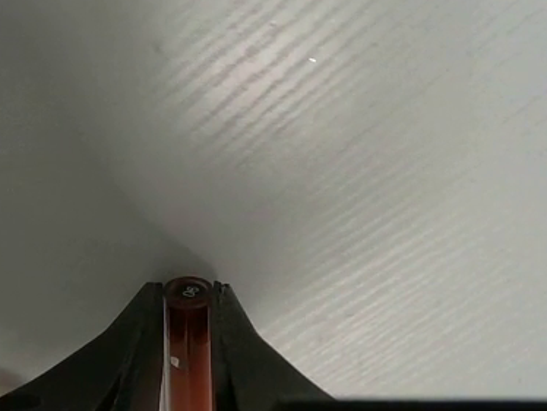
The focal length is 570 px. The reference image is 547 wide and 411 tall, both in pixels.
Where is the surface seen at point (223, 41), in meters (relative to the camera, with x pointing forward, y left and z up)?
(0.126, 0.011, 0.036)

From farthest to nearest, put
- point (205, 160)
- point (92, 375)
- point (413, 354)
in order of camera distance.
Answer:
point (413, 354) > point (205, 160) > point (92, 375)

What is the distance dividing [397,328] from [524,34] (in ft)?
0.279

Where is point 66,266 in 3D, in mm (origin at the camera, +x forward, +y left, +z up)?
(136, 51, -15)

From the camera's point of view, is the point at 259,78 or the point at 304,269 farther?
the point at 304,269

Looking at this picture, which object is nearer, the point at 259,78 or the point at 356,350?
the point at 259,78

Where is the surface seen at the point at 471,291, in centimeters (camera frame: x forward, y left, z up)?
(17.4, -5.8, -2.6)

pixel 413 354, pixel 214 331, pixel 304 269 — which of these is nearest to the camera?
pixel 214 331

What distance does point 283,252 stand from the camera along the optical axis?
0.495 feet

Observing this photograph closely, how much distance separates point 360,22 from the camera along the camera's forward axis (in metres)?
0.133

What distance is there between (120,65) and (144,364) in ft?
0.211

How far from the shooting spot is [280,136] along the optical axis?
0.453 ft

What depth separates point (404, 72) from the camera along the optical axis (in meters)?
0.140

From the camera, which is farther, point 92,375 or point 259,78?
point 259,78

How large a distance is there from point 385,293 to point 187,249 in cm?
5.9

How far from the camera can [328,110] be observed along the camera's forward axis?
0.139m

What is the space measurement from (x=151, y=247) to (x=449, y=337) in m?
0.098

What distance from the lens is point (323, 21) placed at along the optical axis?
0.130 metres

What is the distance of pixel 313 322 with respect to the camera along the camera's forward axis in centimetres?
16.3

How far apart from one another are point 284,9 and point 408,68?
3.4cm

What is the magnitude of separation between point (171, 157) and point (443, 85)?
6.8cm

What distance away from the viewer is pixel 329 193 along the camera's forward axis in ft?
0.485

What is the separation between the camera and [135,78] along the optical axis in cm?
12.3
